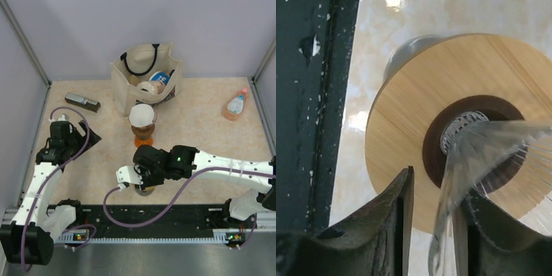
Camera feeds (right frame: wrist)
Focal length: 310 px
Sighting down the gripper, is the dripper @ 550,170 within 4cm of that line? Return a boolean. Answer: false
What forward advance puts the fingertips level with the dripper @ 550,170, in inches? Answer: roughly 0.8in
